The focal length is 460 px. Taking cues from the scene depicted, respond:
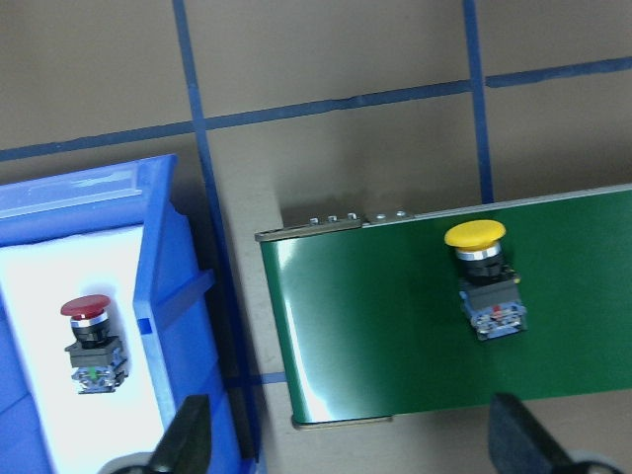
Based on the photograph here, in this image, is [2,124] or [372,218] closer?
[372,218]

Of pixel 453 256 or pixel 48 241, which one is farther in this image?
pixel 48 241

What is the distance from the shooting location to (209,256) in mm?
419

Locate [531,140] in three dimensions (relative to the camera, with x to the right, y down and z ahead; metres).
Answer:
(0.181, -0.083, 0.388)

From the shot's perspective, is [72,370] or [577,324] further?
[72,370]

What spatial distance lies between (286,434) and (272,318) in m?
0.12

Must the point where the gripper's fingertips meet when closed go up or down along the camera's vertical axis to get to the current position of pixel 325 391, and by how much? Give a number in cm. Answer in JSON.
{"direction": "down", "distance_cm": 6.3}

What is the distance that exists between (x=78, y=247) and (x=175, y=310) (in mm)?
134

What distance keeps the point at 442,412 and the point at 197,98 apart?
0.36m

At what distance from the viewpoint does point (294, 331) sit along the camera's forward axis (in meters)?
0.35

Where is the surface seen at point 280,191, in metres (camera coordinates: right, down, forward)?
(-0.033, -0.043, 0.407)

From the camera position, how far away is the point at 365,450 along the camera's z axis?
442 millimetres

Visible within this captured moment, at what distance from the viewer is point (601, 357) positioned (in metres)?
0.34

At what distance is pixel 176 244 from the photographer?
1.194 ft

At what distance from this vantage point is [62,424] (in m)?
0.42

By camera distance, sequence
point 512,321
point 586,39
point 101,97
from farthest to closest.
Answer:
point 101,97 > point 586,39 > point 512,321

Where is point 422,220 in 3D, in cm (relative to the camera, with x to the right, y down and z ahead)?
(7.6, -1.3, 33.5)

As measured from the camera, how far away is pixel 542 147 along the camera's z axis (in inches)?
15.28

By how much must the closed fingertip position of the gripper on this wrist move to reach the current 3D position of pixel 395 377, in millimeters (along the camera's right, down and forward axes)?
(47, 50, 195)

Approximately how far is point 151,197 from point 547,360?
0.32 metres

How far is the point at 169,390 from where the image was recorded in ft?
0.97

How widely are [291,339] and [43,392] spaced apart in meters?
0.25

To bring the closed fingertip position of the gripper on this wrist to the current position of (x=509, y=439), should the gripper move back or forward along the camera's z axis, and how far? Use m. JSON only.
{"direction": "back", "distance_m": 0.030}

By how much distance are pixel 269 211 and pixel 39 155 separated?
21.4 centimetres

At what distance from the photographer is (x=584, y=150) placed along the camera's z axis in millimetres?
387

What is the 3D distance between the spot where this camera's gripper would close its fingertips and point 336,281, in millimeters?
188

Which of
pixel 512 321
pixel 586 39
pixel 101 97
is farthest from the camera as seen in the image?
pixel 101 97
